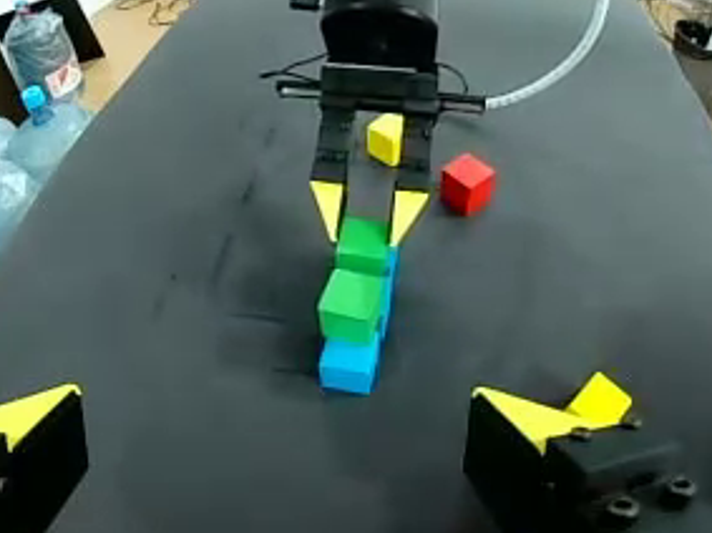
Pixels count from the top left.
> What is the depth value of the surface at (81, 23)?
around 1877 millimeters
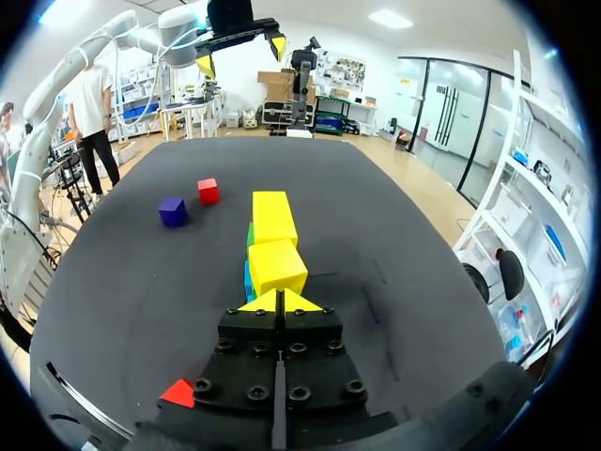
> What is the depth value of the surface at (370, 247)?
around 259 millimeters
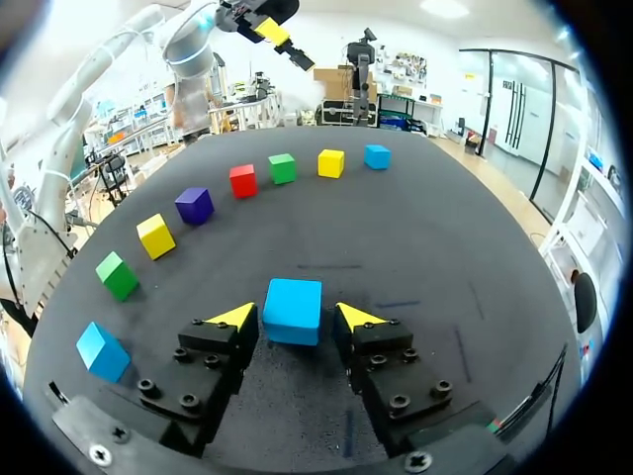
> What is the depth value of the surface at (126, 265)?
around 133 millimeters
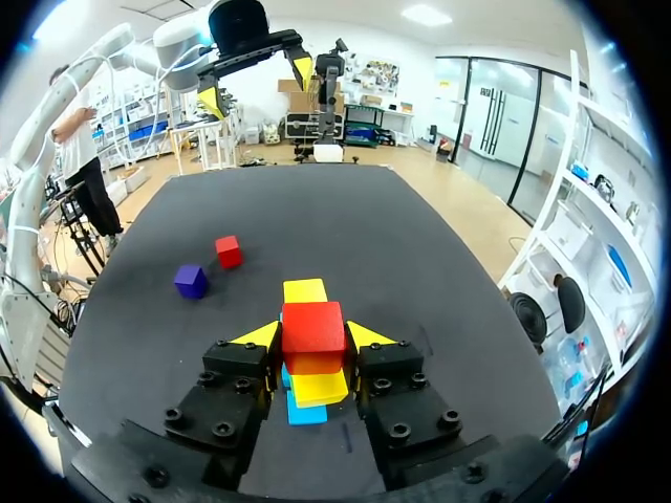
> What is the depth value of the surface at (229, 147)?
around 2517 millimeters
